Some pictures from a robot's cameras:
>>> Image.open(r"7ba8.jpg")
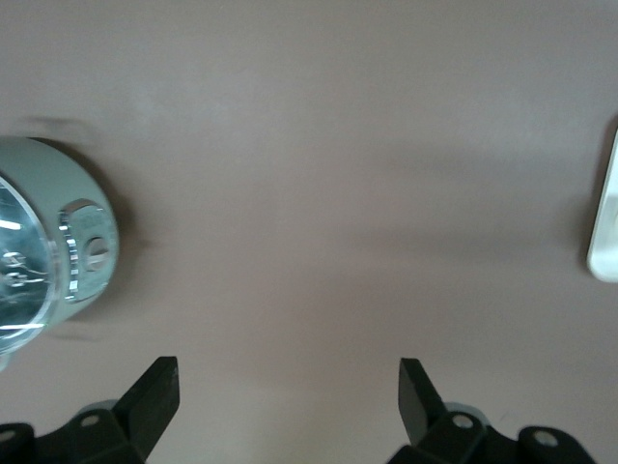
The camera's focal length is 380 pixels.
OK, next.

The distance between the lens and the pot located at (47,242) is 38.4 centimetres.
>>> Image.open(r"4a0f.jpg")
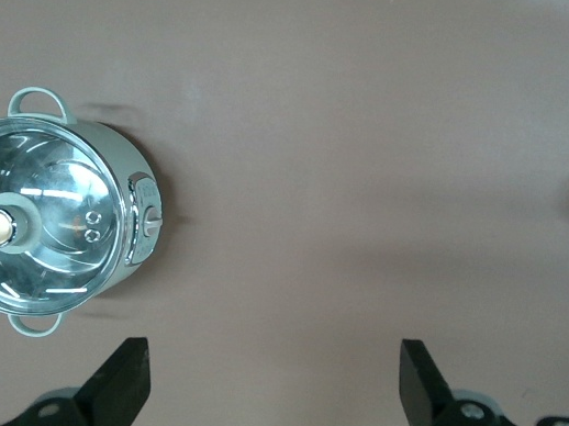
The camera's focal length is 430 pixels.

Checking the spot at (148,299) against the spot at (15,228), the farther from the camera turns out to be the spot at (148,299).
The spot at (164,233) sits 65.0 centimetres from the camera.
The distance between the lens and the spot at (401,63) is 59.5 centimetres.
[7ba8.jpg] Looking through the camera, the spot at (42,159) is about 43.4 centimetres away.
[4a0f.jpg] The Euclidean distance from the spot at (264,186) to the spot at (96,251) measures 24.6 centimetres.
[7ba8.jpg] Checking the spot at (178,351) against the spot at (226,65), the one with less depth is the spot at (226,65).
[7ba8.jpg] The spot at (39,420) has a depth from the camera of 61.5 centimetres.
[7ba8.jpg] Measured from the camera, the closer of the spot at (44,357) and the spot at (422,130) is the spot at (422,130).
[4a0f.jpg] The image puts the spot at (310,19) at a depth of 59.3 centimetres.
